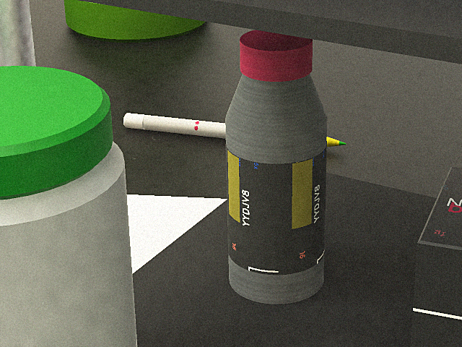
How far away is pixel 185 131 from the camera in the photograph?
2.129 feet

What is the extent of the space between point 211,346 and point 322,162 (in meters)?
0.09

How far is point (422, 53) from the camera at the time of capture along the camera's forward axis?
300 millimetres

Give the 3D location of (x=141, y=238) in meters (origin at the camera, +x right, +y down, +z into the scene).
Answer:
(-0.046, 0.033, 0.535)

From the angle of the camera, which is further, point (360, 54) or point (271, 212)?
point (360, 54)

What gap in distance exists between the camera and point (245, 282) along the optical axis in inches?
18.37

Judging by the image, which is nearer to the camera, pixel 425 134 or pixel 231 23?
pixel 231 23

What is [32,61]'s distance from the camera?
0.38 meters

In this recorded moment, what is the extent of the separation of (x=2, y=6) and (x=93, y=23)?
446mm

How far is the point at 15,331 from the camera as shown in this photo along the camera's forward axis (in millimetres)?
285

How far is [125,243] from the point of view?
30.7 centimetres

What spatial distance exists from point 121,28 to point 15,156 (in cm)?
54.8

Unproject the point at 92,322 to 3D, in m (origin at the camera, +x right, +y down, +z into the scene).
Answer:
(-0.039, 0.042, 0.297)

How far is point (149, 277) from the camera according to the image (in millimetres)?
488

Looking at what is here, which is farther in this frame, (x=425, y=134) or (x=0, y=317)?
(x=425, y=134)

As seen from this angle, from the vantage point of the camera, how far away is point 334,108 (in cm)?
68.7

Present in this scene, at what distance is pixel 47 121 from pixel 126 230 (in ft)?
0.14

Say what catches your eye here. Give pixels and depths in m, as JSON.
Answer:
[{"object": "bottle", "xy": [276, 172], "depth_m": 0.437}]
